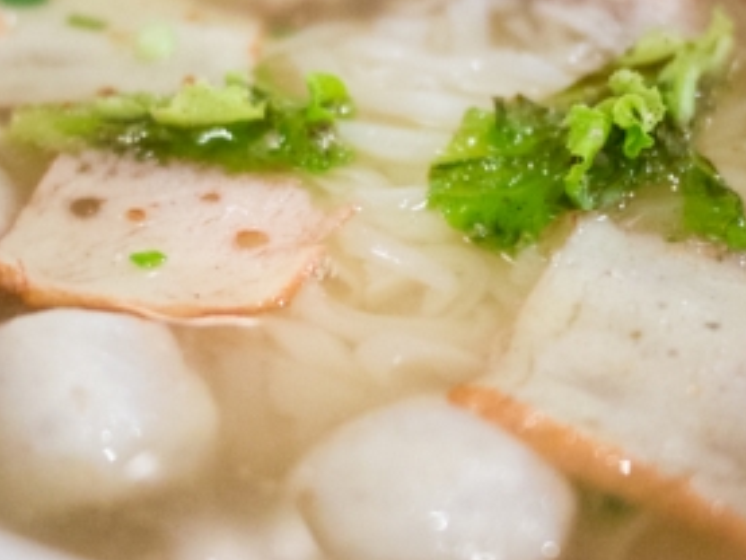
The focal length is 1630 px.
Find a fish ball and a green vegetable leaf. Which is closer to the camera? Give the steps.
Fish ball: at (434, 510), depth ≈ 18.0 cm
Green vegetable leaf: at (599, 152), depth ≈ 22.0 cm
Compare the depths: 18.0 < 22.0
Closer to the camera: fish ball
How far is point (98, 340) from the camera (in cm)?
19.5
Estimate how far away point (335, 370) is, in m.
0.21
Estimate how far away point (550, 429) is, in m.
0.19
